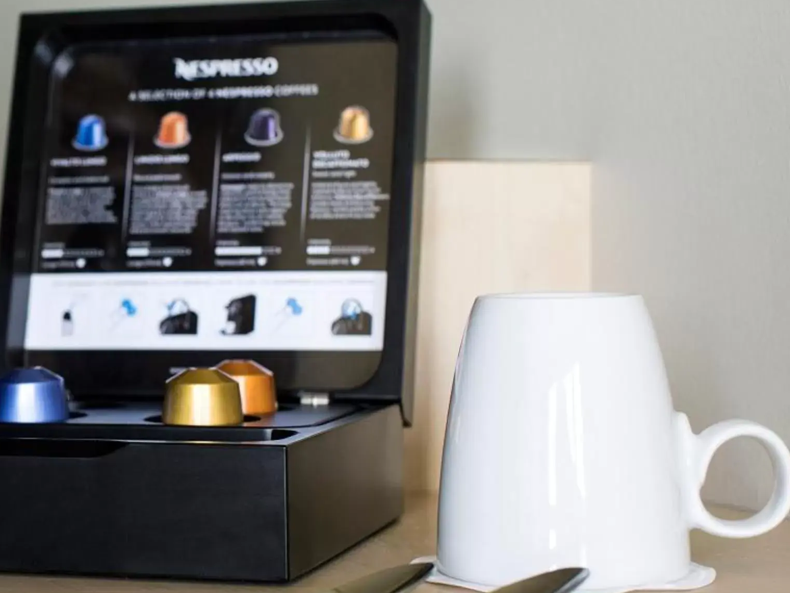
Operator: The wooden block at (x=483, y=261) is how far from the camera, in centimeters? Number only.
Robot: 100.1
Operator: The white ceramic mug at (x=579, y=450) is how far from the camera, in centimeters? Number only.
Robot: 77.7
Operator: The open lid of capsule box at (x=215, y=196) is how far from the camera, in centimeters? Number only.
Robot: 100.9
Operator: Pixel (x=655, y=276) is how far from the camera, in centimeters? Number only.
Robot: 98.1
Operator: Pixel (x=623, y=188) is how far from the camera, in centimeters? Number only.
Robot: 99.2
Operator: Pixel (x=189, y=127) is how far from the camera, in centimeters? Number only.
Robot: 102.2
